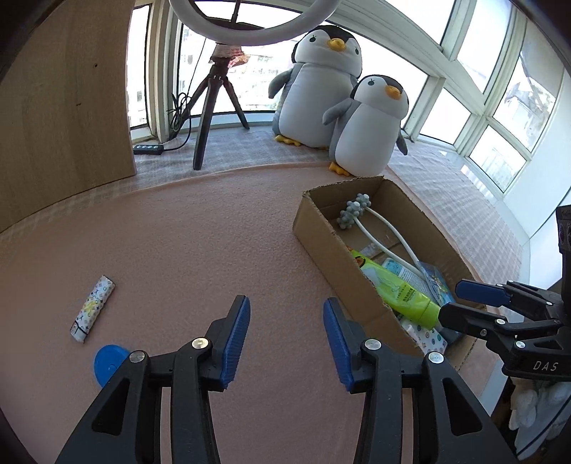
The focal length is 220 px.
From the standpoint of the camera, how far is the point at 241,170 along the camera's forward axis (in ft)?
1.127

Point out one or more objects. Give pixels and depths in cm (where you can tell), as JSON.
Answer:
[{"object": "pink felt mat", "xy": [200, 228], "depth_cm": 25.9}, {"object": "small patterned white packet", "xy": [93, 308]}, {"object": "flat blue round disc", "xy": [107, 362]}, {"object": "brown cardboard box", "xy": [328, 250], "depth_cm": 22.6}]

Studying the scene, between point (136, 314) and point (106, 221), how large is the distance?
0.502 ft

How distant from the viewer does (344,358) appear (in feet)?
0.241

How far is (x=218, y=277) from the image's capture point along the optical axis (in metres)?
0.226

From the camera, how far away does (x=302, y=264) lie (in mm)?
259

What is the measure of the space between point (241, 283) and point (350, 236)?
16.1 centimetres

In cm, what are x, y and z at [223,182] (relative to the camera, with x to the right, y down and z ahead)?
(-9.7, -9.4, 31.9)

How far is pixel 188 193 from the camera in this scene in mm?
291

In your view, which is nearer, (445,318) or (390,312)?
(445,318)

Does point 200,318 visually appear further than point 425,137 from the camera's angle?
No

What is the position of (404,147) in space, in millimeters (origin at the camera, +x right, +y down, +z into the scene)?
(233, -191, 361)

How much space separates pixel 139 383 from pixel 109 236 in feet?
0.845

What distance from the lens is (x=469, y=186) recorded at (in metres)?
0.667

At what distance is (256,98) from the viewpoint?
0.445m

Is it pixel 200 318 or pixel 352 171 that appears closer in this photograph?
pixel 200 318

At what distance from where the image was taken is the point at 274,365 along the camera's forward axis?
183 mm

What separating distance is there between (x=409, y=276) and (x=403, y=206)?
0.397 feet
